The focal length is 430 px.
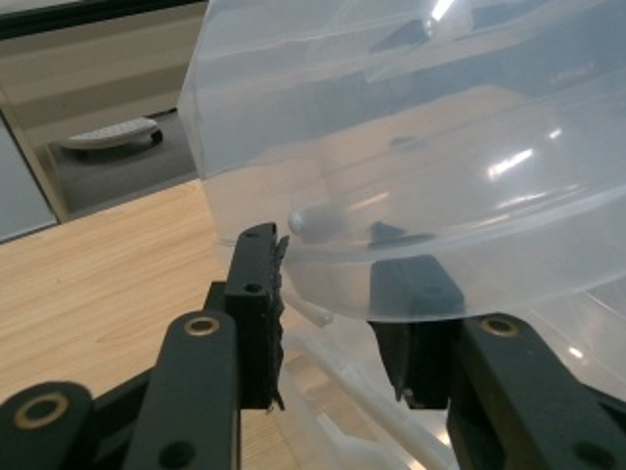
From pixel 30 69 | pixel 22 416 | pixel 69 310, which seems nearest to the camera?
pixel 22 416

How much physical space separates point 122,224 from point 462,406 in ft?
1.381

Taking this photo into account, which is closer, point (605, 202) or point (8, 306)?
point (605, 202)

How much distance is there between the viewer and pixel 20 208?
1.252 metres

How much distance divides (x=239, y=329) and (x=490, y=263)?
0.150ft

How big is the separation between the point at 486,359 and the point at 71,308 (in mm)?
361

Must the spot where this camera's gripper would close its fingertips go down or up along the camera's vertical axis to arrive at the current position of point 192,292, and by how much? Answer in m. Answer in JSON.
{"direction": "down", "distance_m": 0.041}

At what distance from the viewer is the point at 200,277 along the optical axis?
14.38 inches

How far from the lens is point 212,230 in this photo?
16.36 inches

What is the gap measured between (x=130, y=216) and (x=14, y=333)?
16.1 centimetres

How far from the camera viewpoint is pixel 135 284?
36.1 centimetres

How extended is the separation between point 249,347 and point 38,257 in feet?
1.326

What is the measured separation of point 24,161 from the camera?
1.193 metres

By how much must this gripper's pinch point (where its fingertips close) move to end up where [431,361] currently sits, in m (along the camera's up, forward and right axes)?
(-0.016, -0.033, 0.021)

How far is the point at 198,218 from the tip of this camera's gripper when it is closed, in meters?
0.341

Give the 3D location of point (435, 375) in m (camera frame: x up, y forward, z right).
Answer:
(-0.026, 0.081, 0.023)

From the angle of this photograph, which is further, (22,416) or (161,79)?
(161,79)

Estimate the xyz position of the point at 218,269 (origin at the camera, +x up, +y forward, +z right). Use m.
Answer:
(-0.030, 0.372, -0.085)

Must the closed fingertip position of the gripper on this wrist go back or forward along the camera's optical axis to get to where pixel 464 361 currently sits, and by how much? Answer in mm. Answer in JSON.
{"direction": "back", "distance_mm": 42}

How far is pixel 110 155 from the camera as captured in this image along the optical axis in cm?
180.4

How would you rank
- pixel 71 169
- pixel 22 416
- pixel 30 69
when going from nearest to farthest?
pixel 22 416 < pixel 30 69 < pixel 71 169

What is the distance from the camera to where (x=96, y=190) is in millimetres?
1584

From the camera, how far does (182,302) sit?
0.343 m

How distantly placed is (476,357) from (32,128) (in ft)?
4.727

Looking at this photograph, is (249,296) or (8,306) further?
(8,306)

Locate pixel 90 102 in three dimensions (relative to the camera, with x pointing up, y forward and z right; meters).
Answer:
(0.402, 1.235, -0.675)

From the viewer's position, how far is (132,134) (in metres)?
1.783
